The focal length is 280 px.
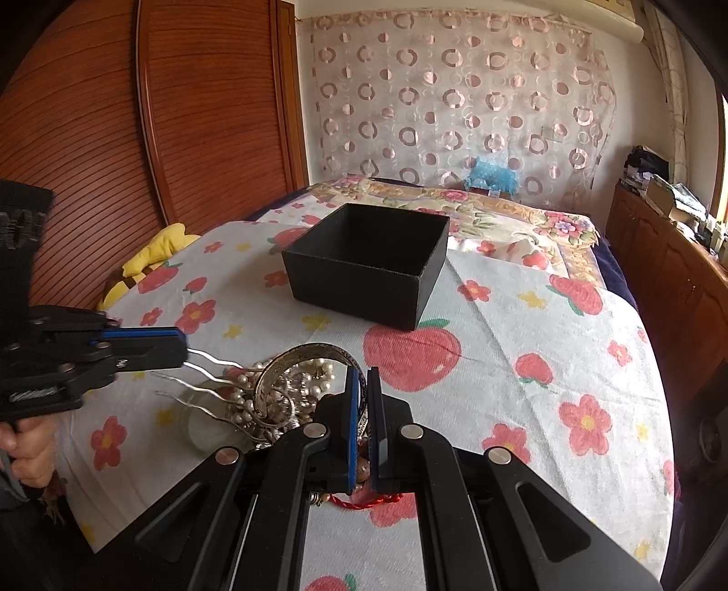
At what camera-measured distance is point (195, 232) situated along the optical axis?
88.0 cm

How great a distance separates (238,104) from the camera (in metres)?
0.841

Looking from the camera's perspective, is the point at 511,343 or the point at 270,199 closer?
the point at 511,343

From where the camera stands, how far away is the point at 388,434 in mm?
81

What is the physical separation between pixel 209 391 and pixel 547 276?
37.5cm

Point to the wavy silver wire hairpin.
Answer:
(208, 368)

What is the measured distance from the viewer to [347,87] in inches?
64.78

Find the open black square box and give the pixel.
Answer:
[364, 284]

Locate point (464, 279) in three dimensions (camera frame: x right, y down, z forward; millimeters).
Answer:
(110, -29, 289)

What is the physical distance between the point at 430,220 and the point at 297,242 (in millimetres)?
143

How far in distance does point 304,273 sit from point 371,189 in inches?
48.37

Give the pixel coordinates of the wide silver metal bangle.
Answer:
(303, 353)

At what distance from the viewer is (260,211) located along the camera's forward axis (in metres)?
1.078

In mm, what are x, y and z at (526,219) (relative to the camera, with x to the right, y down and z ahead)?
(736, -391, 1067)

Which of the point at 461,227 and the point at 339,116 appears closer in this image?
the point at 461,227

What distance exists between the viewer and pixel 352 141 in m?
1.939

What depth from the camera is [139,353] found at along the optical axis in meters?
0.107

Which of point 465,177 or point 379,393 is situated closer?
point 379,393

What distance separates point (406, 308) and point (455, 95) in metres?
1.979

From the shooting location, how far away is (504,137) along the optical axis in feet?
4.933
